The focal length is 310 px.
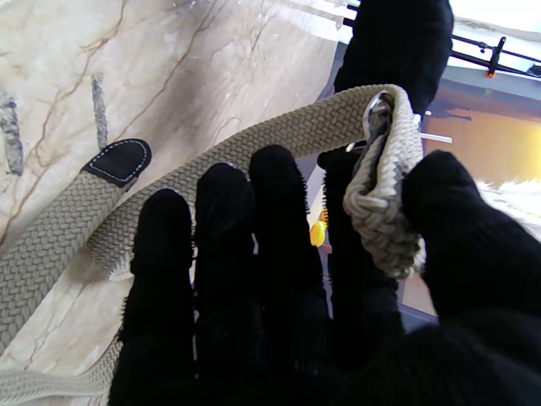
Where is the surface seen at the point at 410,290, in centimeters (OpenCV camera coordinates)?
(20.8, 13.0, 44.2)

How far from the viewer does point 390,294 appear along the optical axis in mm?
102

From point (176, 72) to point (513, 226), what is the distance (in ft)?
0.888

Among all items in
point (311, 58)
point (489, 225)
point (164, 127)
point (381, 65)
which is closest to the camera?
point (489, 225)

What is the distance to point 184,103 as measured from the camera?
295 millimetres

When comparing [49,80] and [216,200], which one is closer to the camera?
[216,200]

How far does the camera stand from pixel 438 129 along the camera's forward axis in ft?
2.456

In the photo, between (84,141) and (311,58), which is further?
(311,58)

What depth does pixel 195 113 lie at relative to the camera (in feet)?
1.052

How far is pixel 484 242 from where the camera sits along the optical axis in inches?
2.42

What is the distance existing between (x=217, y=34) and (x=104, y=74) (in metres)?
0.141

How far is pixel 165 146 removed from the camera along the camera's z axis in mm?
294

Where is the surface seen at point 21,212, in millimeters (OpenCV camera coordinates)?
(-142, 5, 184)

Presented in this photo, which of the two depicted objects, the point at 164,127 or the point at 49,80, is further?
the point at 164,127

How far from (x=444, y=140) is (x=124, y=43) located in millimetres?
732

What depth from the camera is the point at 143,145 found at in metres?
0.237

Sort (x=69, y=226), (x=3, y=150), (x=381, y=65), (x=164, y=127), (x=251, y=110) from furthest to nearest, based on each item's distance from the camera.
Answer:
(x=251, y=110) → (x=164, y=127) → (x=381, y=65) → (x=69, y=226) → (x=3, y=150)

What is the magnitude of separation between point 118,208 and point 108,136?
0.052 m

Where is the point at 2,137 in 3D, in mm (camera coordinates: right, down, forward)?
(-132, -33, 160)

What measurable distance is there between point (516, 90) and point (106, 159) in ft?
3.774

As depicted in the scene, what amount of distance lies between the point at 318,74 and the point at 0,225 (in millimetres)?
776

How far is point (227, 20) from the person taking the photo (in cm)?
31.0

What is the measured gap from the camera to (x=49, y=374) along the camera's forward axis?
261 mm
